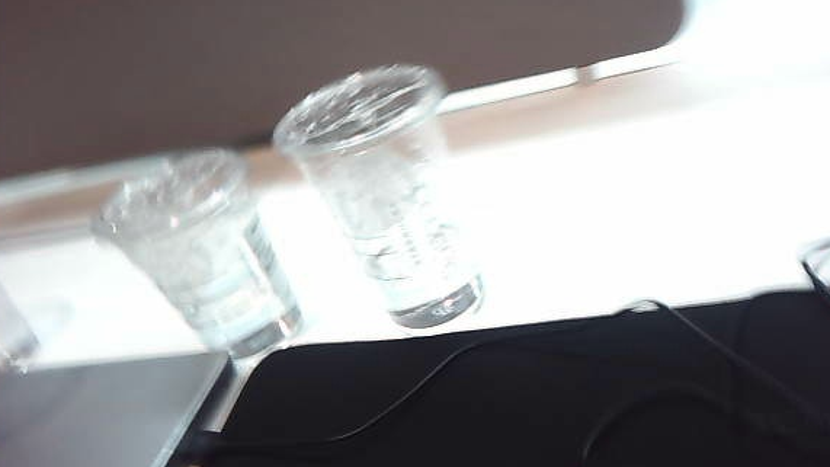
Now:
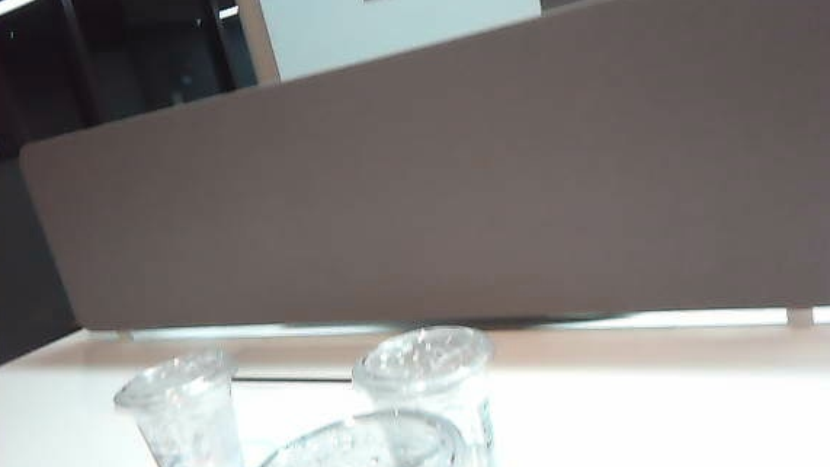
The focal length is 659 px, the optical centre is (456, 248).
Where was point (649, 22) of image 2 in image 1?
out of view
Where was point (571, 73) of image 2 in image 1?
out of view
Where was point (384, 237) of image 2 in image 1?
[143, 53]
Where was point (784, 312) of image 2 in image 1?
[573, 72]
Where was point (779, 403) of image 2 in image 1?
[559, 166]
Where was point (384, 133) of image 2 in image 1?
out of view
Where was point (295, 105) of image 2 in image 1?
out of view
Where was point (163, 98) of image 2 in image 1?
out of view
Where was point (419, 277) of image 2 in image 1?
[197, 93]
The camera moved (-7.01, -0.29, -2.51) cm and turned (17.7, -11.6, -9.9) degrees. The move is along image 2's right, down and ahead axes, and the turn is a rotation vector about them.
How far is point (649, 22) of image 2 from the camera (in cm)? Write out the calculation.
Match in image 1: out of view, so can't triangulate
Estimated depth ~ 60.8 cm
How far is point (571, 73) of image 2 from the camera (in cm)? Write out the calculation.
Match in image 1: out of view, so can't triangulate
Estimated depth ~ 65.2 cm
